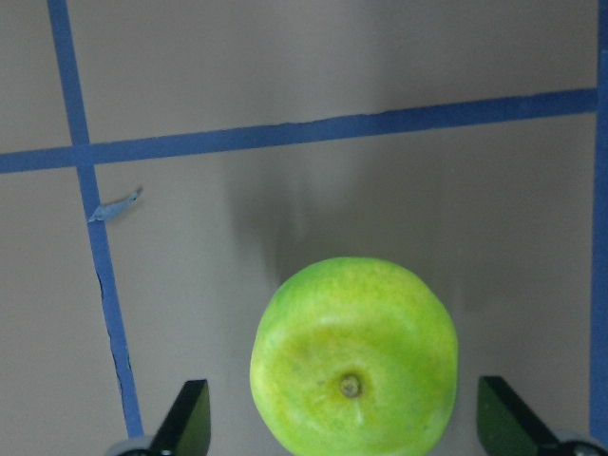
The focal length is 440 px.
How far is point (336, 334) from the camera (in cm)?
14.9
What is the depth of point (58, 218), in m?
0.23
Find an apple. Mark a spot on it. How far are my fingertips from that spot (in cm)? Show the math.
Where the fingertips would meet: at (340, 387), depth ≈ 16.0 cm
Apple: at (353, 372), depth ≈ 15.2 cm
Ahead = object depth - fingertip depth = 15.2 - 16.0 = -0.8 cm
Right of the fingertips ≈ 0.4 cm
Down from the fingertips ≈ -0.8 cm
Total distance = √(ahead² + right² + down²) = √((-0.8)² + 0.4² + (-0.8)²) = 1.2 cm
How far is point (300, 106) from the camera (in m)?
0.20
